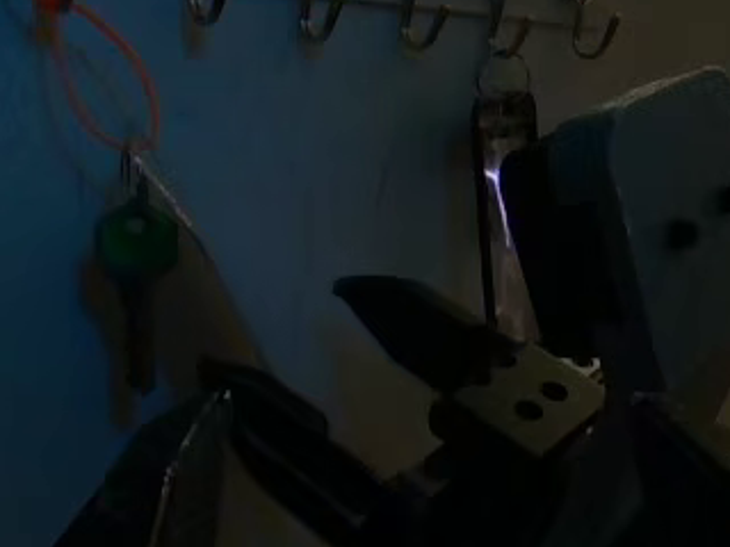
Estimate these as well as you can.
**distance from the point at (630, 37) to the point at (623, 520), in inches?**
Close to 10.7 in.

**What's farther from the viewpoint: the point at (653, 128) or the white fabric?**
I can't see the white fabric here.

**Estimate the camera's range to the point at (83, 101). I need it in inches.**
Estimated at 10.0 in.

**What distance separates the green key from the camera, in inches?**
Maybe 9.4 in.

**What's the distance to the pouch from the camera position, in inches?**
I can't see the pouch here.

